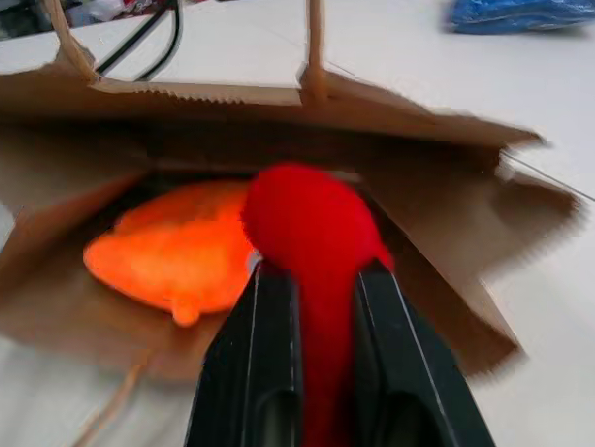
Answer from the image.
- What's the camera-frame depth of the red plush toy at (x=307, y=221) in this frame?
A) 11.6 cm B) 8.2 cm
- B
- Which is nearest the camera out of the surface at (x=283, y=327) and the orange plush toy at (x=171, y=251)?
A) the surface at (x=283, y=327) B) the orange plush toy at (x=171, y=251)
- A
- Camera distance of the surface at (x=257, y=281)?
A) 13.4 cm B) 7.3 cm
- B
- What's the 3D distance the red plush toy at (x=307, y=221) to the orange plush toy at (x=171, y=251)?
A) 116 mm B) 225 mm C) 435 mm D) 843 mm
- A
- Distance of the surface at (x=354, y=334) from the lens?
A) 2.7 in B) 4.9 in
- A
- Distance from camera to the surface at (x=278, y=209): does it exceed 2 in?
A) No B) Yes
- B
